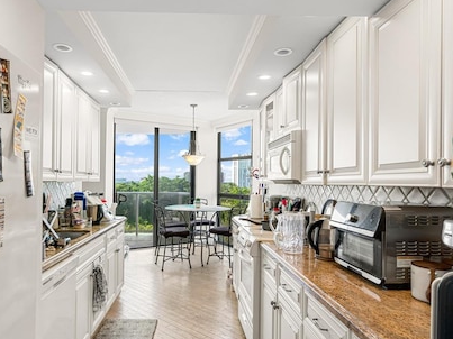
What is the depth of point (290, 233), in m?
2.111
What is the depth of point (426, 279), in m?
1.193
